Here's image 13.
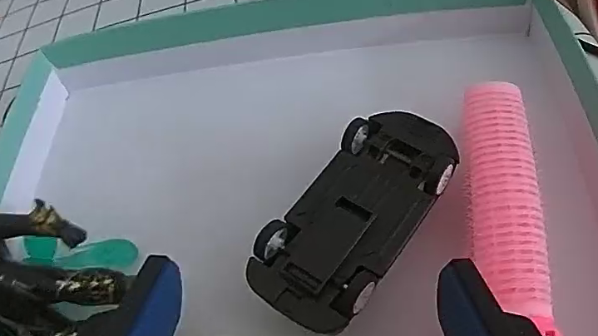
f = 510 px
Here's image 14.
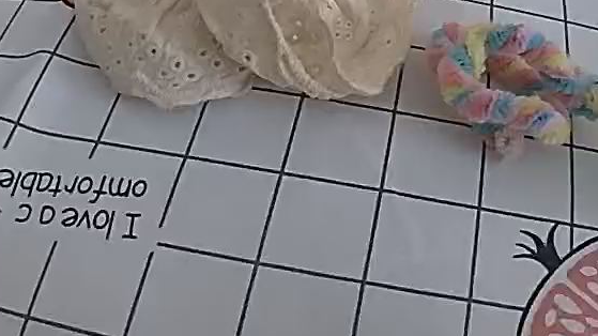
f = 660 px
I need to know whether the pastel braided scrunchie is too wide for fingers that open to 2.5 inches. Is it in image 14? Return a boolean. false
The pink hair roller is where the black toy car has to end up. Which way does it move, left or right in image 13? right
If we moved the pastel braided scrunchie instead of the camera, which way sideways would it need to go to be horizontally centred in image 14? left
